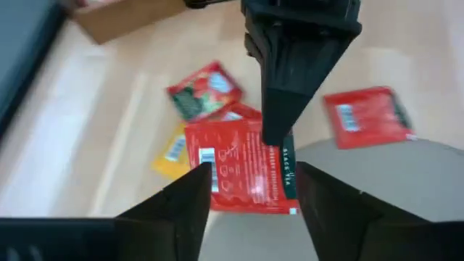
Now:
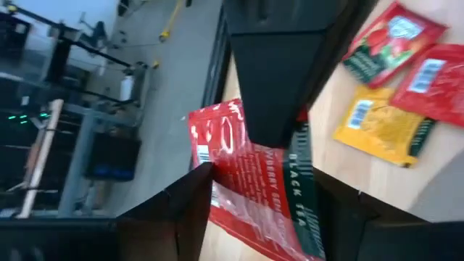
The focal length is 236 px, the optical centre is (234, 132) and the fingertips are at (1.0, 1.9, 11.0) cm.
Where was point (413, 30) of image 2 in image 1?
[225, 86]
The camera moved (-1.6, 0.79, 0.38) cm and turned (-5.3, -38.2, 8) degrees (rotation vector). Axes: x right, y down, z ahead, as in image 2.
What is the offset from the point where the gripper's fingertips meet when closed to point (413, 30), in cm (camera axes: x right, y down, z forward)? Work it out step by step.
Match in image 1: (225, 86)
Lens distortion: small, but the shift is too small to rely on once the turn is undone
Depth by eye ≈ 21.8 cm
Right of the camera ≈ 16.8 cm
Down from the camera ≈ -9.6 cm
From the fingertips = (right, down, depth) - fingertips = (16.8, -9.6, 21.8) - (1.0, 1.9, 11.0) = (15.8, -11.5, 10.8) cm
Would the fingertips close on that exact spot? no
